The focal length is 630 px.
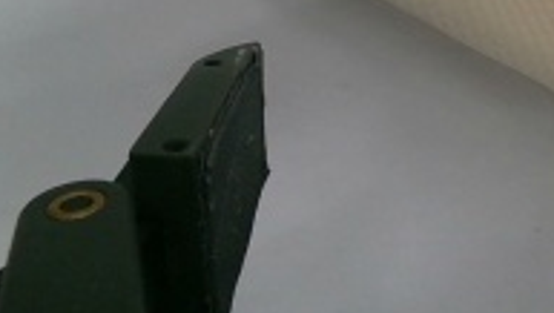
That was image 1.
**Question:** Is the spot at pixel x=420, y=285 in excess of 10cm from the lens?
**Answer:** yes

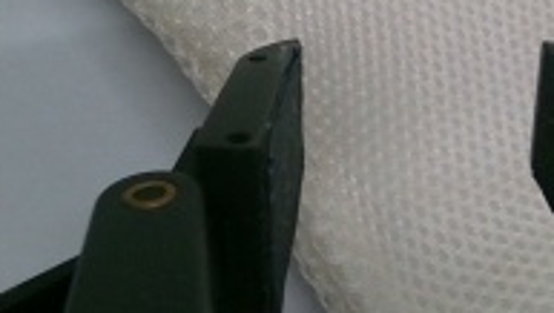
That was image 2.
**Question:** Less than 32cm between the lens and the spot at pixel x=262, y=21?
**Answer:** yes

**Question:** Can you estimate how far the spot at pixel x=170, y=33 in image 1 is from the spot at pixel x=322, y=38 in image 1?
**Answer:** 5.1cm

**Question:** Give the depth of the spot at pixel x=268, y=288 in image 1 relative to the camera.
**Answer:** 18.6cm

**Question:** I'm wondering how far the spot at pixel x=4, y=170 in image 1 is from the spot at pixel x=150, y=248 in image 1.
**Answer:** 11.8cm

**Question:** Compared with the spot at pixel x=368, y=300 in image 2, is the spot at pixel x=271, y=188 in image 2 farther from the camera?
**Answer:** no

